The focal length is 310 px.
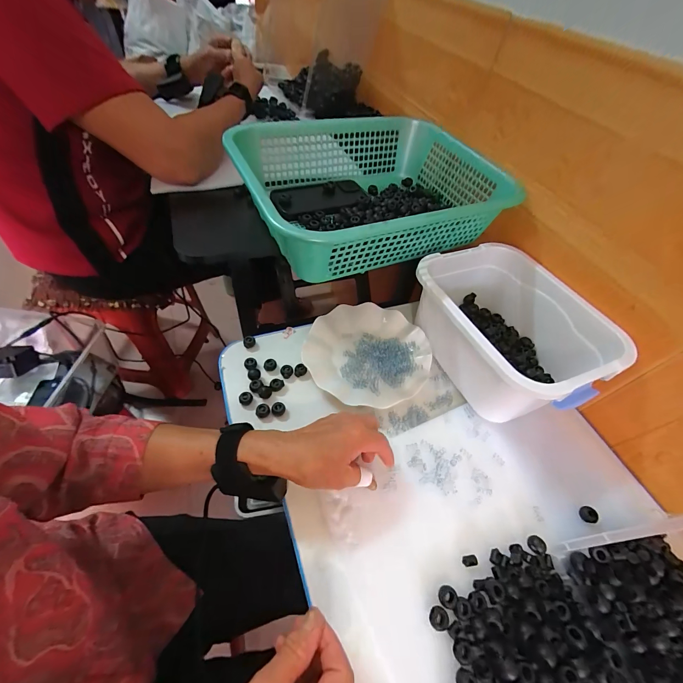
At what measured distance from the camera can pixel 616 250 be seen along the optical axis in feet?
1.336

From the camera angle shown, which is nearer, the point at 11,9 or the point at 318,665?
the point at 318,665

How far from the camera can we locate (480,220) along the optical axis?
457 mm

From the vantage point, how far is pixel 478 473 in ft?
1.262

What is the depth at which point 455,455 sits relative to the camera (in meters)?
0.395

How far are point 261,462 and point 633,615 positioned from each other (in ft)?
1.232

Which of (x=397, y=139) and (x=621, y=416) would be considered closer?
(x=621, y=416)

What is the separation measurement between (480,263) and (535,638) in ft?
1.505

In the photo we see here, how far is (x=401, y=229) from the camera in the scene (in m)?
0.385

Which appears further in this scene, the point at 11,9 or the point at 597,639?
the point at 11,9

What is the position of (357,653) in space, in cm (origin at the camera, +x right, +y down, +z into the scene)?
(1.5, 29.3, 29.2)

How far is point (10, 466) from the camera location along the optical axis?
244mm

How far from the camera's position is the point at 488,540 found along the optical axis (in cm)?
33.9

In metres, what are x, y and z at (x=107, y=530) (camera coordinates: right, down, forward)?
(-0.301, 0.243, 0.402)

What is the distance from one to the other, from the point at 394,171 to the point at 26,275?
1.259 meters

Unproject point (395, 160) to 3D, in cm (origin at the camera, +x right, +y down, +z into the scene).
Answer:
(10.8, -36.2, 62.2)

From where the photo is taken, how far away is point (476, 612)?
0.296 metres

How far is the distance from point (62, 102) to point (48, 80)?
2.5cm

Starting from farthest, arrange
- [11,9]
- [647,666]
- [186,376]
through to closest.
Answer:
[186,376] > [11,9] > [647,666]

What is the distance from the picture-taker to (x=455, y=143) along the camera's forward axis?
0.556 metres

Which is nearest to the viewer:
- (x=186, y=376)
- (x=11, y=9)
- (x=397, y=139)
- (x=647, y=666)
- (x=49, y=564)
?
(x=49, y=564)

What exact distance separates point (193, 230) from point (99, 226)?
0.328 metres

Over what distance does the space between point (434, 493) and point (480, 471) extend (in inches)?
2.70
